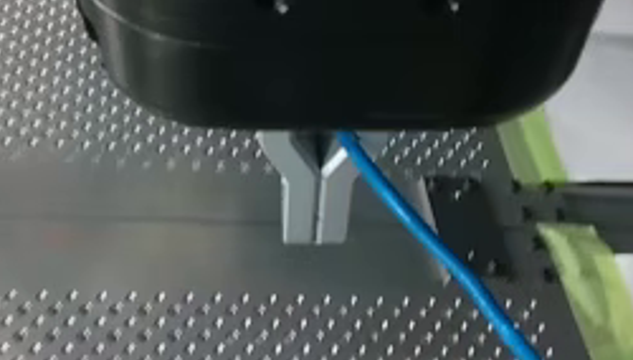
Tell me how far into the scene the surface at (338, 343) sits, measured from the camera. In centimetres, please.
approximately 54 cm
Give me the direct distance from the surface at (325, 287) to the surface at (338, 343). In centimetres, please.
approximately 4 cm
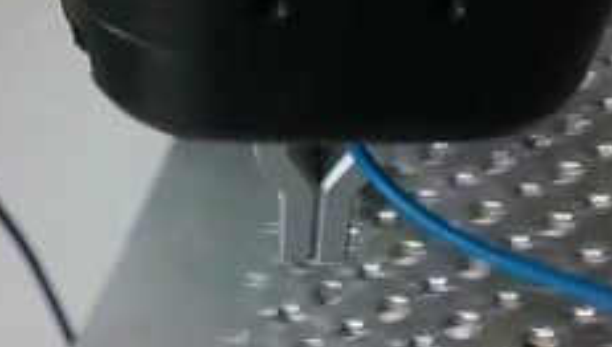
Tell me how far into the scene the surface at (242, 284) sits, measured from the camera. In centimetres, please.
approximately 25 cm
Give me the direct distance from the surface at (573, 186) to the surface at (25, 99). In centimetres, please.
approximately 22 cm
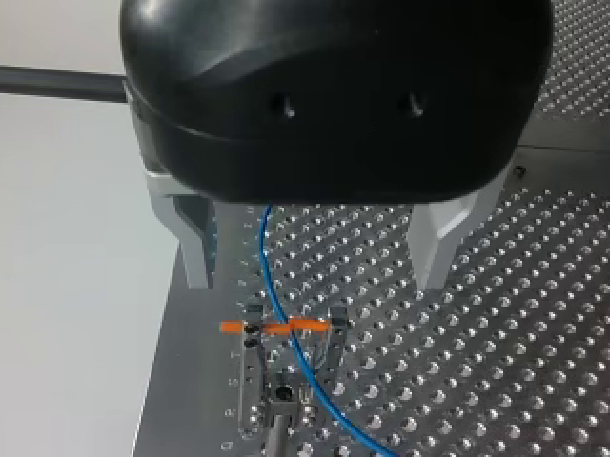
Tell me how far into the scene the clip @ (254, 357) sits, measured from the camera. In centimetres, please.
approximately 18 cm
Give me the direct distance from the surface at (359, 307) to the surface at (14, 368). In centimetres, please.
approximately 22 cm
